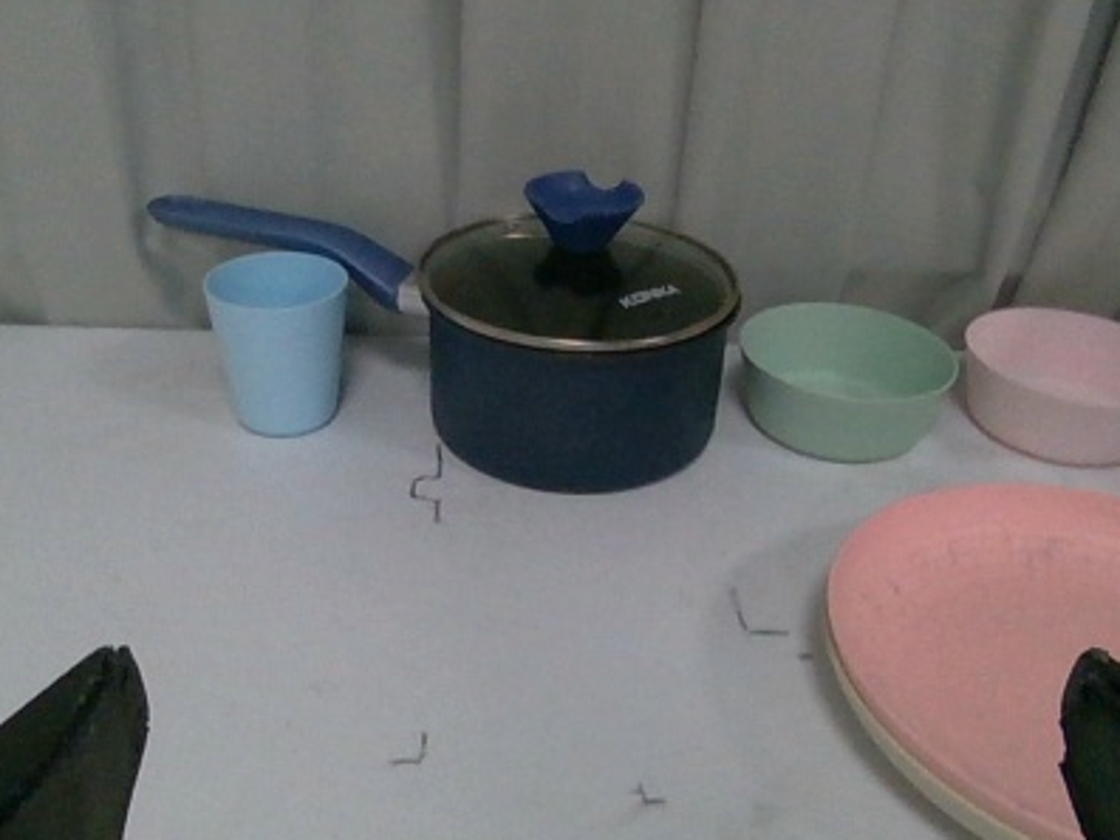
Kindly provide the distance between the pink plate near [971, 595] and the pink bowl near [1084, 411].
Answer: Looks like 6.2 inches.
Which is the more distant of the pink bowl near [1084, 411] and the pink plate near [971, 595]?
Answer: The pink bowl, by depth.
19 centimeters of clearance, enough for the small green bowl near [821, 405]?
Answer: Yep
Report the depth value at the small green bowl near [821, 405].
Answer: It's about 23.3 inches away.
